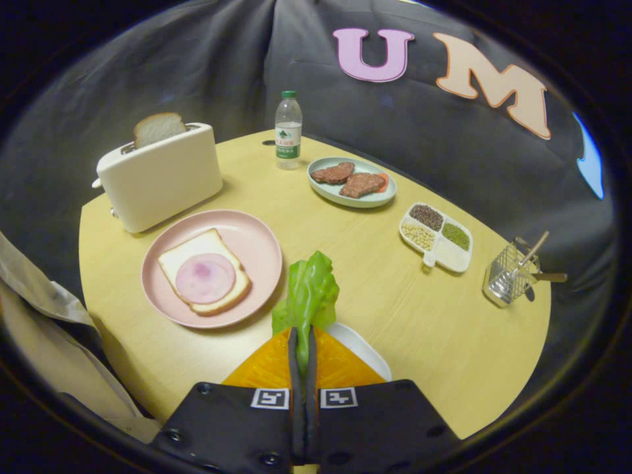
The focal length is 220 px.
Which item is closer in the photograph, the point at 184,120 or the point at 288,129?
the point at 288,129

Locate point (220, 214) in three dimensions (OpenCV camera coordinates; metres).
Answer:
(-0.159, -0.045, 0.334)

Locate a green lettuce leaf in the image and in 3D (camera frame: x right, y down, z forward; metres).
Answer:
[308, 293], at (-0.005, 0.045, 0.146)

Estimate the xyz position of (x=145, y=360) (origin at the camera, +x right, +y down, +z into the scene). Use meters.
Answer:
(-0.224, 0.185, 0.167)

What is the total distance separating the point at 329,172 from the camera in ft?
1.61

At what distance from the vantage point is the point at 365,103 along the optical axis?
56.0 centimetres

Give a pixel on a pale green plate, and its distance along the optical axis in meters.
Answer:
(333, 194), 0.406 meters

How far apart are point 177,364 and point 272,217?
31.9 cm

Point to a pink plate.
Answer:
(257,247)

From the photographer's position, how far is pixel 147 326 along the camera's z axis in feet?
0.67

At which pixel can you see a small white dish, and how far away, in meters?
(451, 260), 0.337 meters

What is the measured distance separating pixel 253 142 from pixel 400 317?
718 mm

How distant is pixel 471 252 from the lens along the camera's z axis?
35.0 centimetres

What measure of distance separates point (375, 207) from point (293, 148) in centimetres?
24.8

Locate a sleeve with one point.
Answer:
(30, 289)

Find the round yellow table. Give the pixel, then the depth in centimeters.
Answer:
(405,322), 26.7 centimeters

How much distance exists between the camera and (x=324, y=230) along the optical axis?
0.38 m

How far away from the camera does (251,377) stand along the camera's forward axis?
77 millimetres

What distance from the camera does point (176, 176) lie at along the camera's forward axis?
304 mm

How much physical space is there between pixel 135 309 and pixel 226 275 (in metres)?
0.17

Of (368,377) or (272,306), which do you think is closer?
(368,377)

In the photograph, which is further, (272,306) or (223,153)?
(223,153)

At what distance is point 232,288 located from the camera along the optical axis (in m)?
0.24
